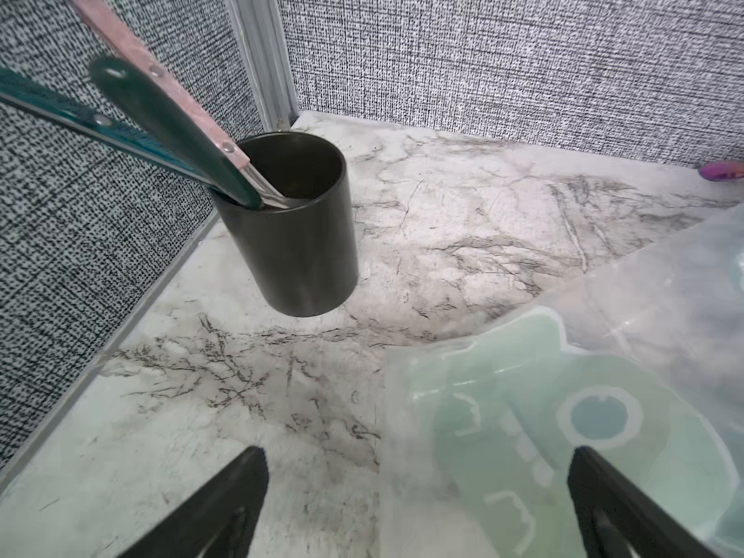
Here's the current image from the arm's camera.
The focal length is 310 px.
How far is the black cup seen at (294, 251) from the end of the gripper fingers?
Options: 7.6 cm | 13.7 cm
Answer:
13.7 cm
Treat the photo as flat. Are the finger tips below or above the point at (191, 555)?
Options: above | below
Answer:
above
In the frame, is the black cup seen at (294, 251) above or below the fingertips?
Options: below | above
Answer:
above
